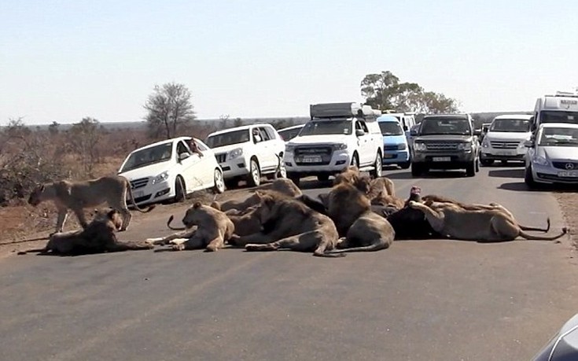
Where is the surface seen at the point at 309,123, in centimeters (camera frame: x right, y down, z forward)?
(63, -178, 2756)

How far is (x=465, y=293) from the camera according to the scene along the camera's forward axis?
30.6 ft

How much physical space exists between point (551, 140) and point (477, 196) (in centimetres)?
585

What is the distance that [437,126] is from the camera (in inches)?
1205

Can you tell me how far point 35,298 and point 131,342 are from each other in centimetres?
251

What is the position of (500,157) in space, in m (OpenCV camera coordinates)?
(8.32, -0.90, 35.00)

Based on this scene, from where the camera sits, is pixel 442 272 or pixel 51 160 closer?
pixel 442 272

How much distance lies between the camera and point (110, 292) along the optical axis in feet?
31.9

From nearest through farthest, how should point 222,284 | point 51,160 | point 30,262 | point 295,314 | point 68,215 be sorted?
1. point 295,314
2. point 222,284
3. point 30,262
4. point 68,215
5. point 51,160

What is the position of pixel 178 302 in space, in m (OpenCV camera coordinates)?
(-1.12, 1.24, 9.05)

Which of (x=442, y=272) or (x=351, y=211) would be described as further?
(x=351, y=211)

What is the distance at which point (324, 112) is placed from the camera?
28.4m

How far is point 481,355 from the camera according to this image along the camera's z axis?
6887mm

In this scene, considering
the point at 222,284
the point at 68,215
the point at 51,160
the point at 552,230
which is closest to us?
the point at 222,284

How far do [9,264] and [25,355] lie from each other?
5294mm

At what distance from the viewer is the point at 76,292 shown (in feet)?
31.9

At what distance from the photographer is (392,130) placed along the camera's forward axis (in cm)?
3484

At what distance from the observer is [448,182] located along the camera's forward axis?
85.0 feet

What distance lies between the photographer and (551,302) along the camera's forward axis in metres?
8.88

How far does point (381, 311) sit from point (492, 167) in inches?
1092

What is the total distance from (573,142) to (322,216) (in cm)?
1448

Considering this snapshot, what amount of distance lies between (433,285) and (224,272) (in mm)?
2576

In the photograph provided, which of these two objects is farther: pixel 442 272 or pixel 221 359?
pixel 442 272
